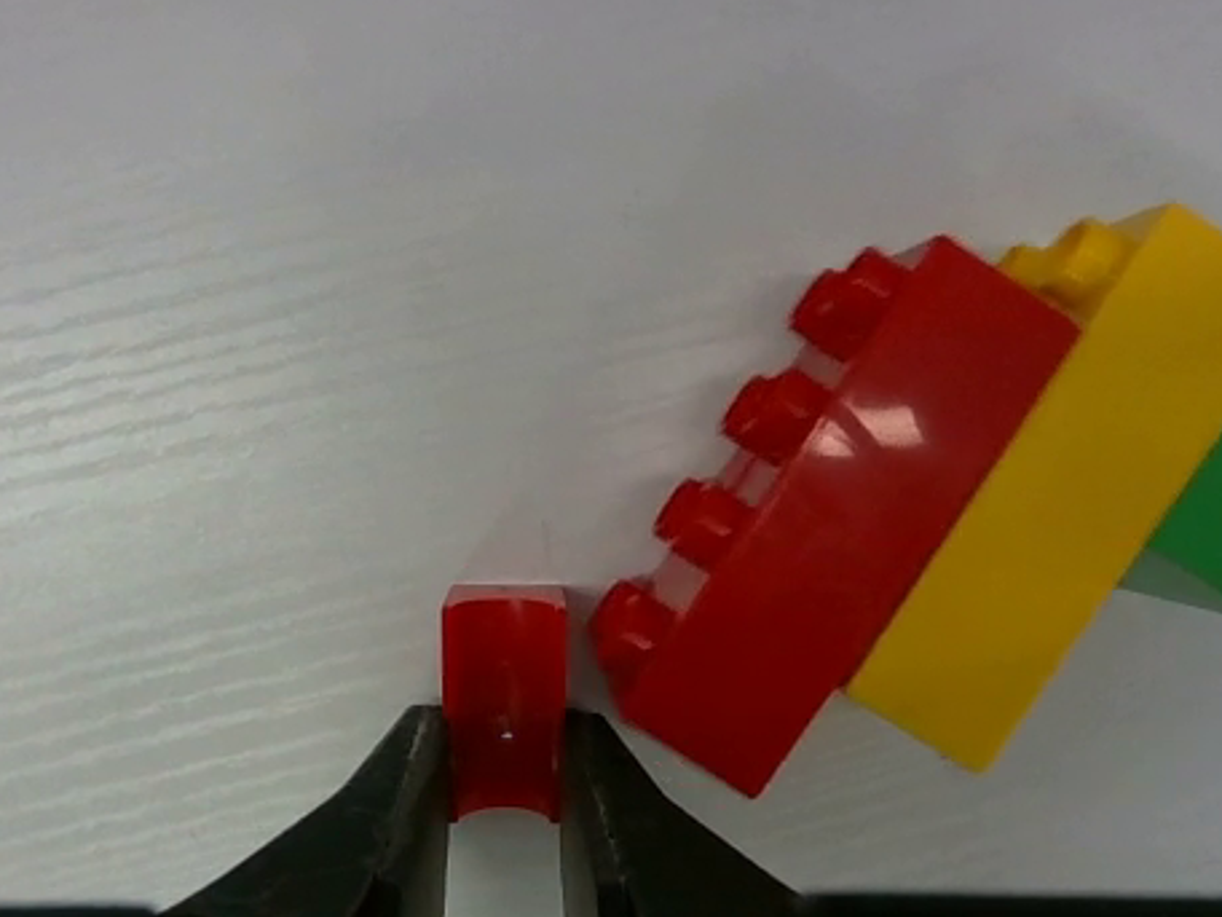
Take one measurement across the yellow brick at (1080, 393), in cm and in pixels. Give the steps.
Physical span ≈ 6.2 cm
Edge pixels: (868, 703), (1200, 219)
Span in the image = sqrt((1200 - 868)^2 + (703 - 219)^2) = 587 px
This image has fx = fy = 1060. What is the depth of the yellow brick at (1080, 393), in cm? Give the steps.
Depth = focal length * physical span / span in the image = 1060 * 6.2 / 587 = 11.2 cm
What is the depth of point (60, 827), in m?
0.15
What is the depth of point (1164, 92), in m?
0.14
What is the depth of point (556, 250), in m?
0.14
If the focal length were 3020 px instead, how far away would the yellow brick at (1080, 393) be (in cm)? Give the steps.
Depth = focal length * physical span / span in the image = 3020 * 6.2 / 587 = 31.9 cm
